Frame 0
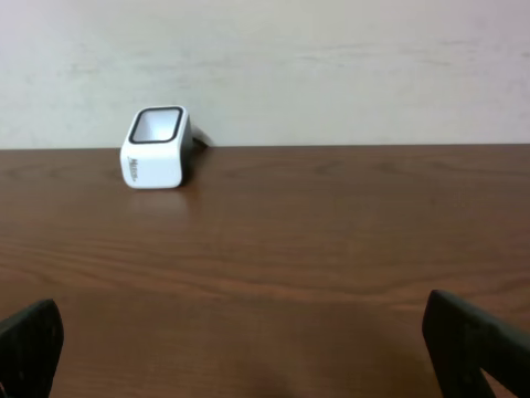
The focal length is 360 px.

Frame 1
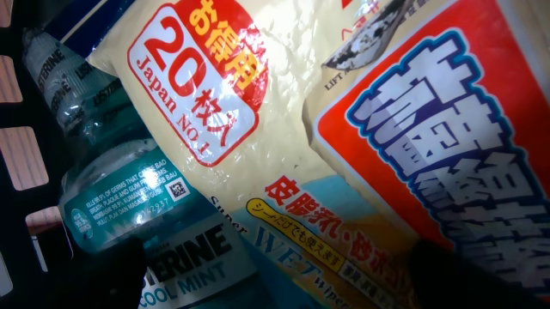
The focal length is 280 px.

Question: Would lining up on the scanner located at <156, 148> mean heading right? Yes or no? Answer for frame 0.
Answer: No

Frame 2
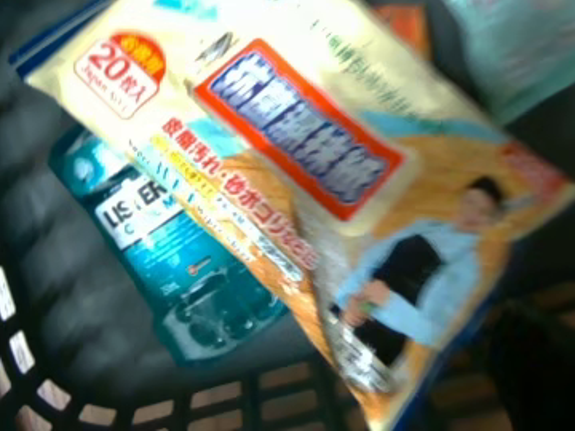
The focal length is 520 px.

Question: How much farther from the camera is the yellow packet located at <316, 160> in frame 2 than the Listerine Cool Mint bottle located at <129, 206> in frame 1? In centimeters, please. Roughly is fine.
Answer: 12

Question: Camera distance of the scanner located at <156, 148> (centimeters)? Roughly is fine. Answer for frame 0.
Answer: 48

